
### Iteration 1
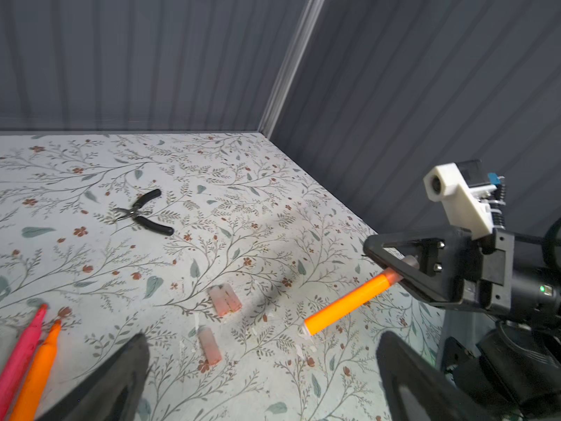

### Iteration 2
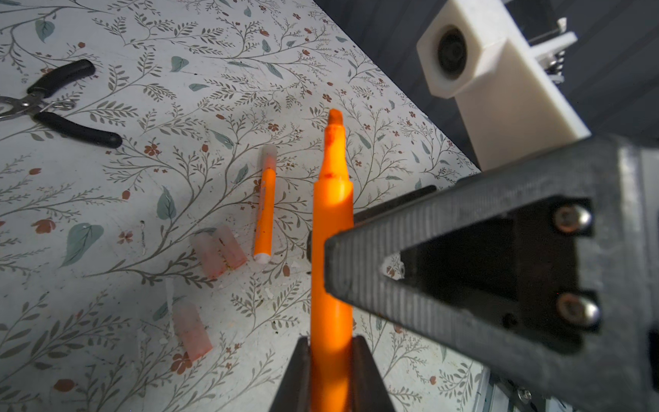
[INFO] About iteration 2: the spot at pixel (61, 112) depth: 0.231 m

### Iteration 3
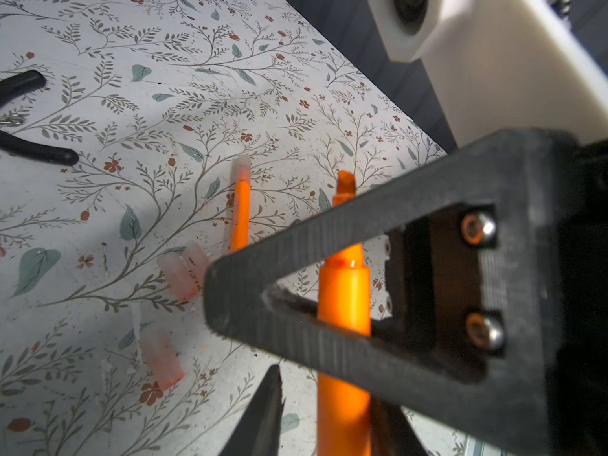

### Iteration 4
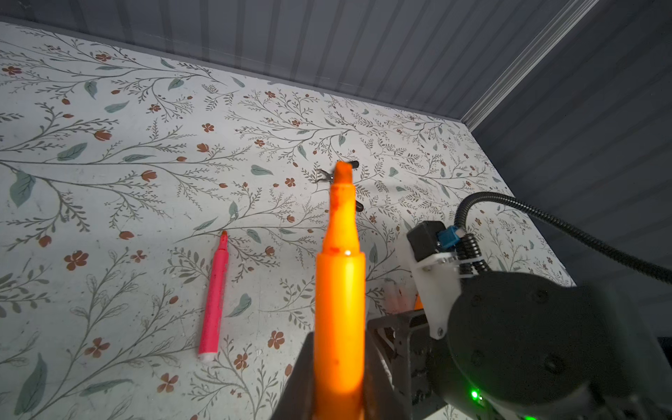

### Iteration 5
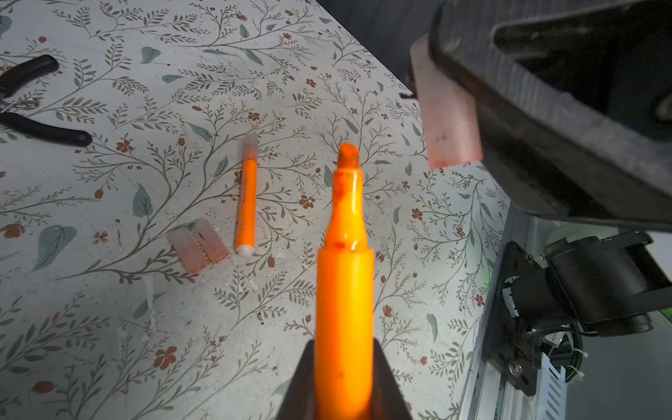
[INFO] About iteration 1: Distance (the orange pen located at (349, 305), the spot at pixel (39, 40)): 0.593 m
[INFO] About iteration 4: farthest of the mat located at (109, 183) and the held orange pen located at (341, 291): The mat

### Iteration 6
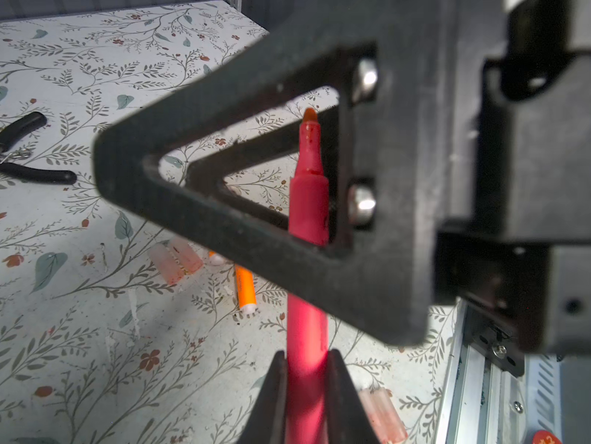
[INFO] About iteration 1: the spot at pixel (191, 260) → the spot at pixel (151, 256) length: 0.057 m
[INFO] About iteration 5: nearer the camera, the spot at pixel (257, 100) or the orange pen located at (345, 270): The orange pen located at (345, 270)
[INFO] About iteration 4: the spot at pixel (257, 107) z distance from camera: 0.417 m
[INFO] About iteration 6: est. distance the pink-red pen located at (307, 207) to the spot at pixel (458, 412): 0.280 m
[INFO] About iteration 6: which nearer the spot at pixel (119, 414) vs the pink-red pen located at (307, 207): The pink-red pen located at (307, 207)
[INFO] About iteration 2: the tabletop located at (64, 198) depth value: 0.202 m
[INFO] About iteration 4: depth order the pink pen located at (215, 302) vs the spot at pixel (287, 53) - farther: The spot at pixel (287, 53)
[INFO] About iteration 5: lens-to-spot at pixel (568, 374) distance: 0.359 m
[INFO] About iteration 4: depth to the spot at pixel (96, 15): 0.368 m
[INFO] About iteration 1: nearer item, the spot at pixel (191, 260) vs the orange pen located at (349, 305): The orange pen located at (349, 305)
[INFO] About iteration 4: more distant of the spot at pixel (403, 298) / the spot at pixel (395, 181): The spot at pixel (395, 181)
